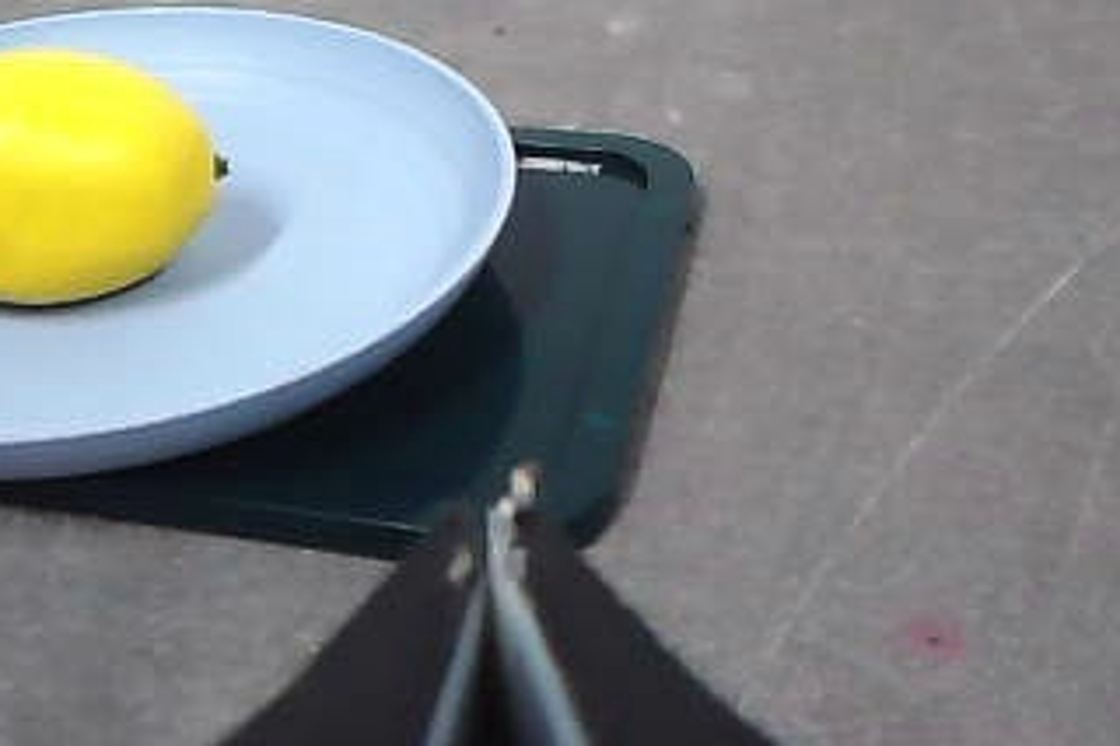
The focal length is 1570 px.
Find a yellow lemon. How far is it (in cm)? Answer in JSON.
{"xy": [29, 176], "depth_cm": 33.3}
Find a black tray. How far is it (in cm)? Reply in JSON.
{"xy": [537, 369], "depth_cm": 34.7}
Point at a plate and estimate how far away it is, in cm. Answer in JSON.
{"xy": [358, 218], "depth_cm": 38.7}
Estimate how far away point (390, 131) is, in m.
0.41
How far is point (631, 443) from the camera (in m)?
0.33
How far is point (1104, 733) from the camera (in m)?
0.27
